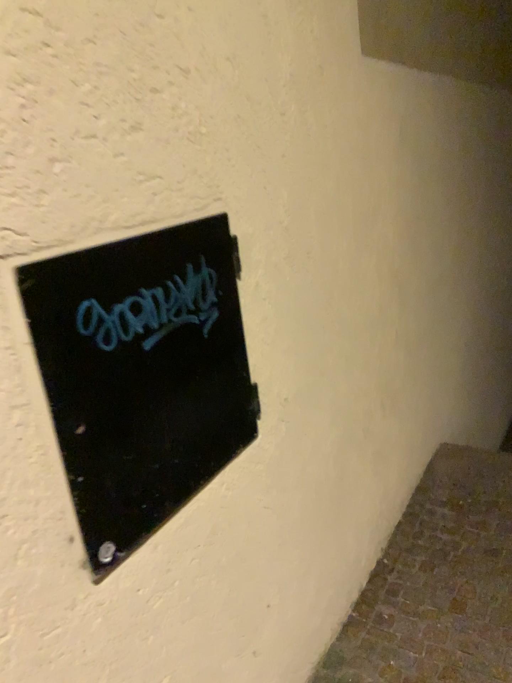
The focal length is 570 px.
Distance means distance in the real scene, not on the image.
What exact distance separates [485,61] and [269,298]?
336 centimetres

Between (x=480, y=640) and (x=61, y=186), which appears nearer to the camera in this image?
(x=61, y=186)

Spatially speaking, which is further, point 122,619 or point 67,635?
point 122,619

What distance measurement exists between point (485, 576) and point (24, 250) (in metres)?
1.82

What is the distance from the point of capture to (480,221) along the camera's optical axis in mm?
3486

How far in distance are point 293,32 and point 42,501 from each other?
3.95ft

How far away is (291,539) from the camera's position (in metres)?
1.49

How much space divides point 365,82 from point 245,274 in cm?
101

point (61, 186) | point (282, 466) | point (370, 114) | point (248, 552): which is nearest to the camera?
point (61, 186)

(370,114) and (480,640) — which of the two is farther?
(370,114)

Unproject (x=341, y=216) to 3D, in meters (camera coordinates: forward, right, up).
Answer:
(1.69, 0.26, 0.35)

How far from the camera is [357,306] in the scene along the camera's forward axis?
1.82 metres

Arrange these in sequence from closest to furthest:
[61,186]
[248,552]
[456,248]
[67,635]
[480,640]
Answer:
[61,186] → [67,635] → [248,552] → [480,640] → [456,248]

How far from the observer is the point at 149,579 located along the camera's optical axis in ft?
3.39

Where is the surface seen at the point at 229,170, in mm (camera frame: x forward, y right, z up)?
(1176, -53, 337)

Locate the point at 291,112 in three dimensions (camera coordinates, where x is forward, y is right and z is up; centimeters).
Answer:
(139, 9, 54)

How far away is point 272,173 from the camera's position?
4.36 ft

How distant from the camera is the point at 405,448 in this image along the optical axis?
2.33 m

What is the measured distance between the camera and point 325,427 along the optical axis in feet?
5.30

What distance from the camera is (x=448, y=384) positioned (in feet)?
9.75

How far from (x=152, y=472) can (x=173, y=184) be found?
1.70ft

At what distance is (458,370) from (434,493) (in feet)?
3.51

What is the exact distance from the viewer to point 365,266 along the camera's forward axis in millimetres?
1870
